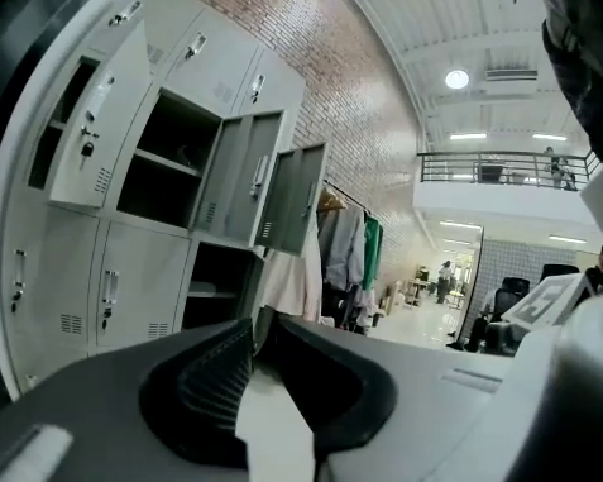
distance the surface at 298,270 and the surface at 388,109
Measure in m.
3.3m
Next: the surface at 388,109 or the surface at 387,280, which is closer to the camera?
the surface at 388,109
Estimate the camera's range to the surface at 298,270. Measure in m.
1.1m
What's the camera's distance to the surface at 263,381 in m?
1.2m
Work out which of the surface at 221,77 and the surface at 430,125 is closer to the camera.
the surface at 221,77
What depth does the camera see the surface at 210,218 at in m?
0.5m
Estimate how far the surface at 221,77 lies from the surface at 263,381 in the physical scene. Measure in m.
1.8m
